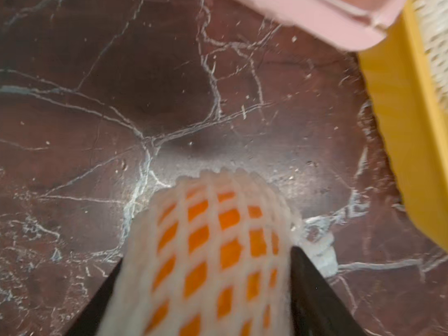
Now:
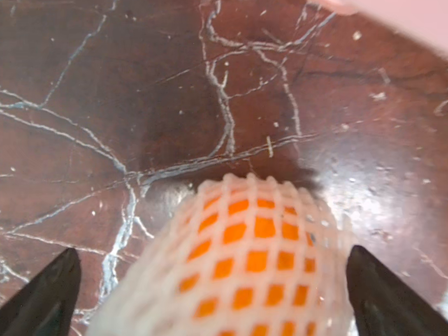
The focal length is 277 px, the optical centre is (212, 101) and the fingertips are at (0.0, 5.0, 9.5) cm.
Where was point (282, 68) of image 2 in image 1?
[250, 59]
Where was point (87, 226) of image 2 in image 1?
[111, 182]
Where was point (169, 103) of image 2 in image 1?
[175, 86]
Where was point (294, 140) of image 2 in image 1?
[259, 107]
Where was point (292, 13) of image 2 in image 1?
[255, 24]
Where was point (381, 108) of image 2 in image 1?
[309, 84]
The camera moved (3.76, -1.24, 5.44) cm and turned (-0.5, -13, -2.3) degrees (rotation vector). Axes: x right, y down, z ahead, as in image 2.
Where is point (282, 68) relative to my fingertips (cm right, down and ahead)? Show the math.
Match in image 1: (250, 59)
Lens distortion: small
Without the rotation = (250, 59) rotated by (0.5, 13, 2.3) degrees = (319, 57)
Shift in x = 319 − 282 = 37 px
Pixels from centre = 319 − 212 = 107 px
Depth = (focal length × move right − pixels from centre × move ahead) / shift = (277 × 3.76 − 107 × 5.44) / 37 = (1041.52 − 582.08) / 37 = 459.44 / 37 = 12.4 cm
Right of the camera = (x − centre x) × depth / focal length = (282 − 212) × 12.4 / 277 = 3.1 cm
Down from the camera = (y − centre y) × depth / focal length = (68 − 101) × 12.4 / 277 = -1.5 cm
From the fingertips = (right, down, depth) − fingertips = (3.1, -1.5, 12.4) − (0.0, 5.0, 9.5) = (3.1, -6.5, 2.9) cm
Between the fingers? no
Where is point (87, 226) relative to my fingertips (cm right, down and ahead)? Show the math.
Match in image 1: (111, 182)
Lens distortion: small
Without the rotation = (111, 182) rotated by (0.5, 13, 2.3) degrees = (175, 172)
Shift in x = 175 − 87 = 88 px
Pixels from centre = 175 − 212 = -37 px
Depth = (focal length × move right − pixels from centre × move ahead) / shift = (277 × 3.76 − (-37) × 5.44) / 88 = (1041.52 − (-201.28)) / 88 = 1242.8 / 88 = 14.1 cm
Right of the camera ≈ -6.3 cm
Down from the camera ≈ 5.9 cm
From the fingertips = (right, down, depth) − fingertips = (-6.3, 5.9, 14.1) − (0.0, 5.0, 9.5) = (-6.3, 0.9, 4.6) cm
Between the fingers? no
